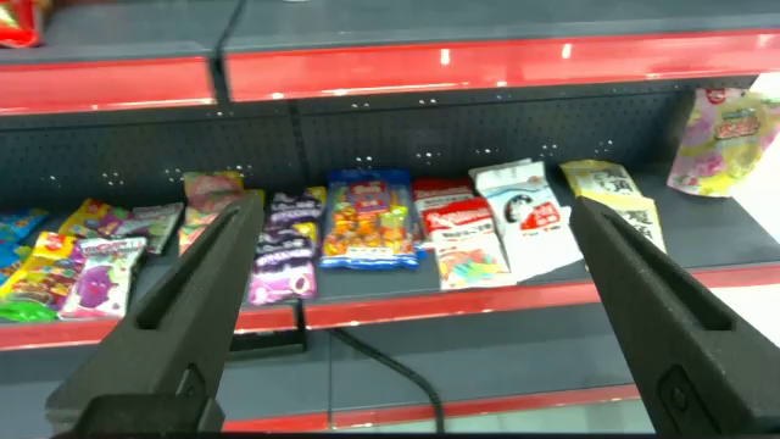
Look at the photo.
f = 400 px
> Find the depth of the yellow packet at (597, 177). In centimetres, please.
around 82.6 centimetres
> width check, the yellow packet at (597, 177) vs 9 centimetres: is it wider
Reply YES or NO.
YES
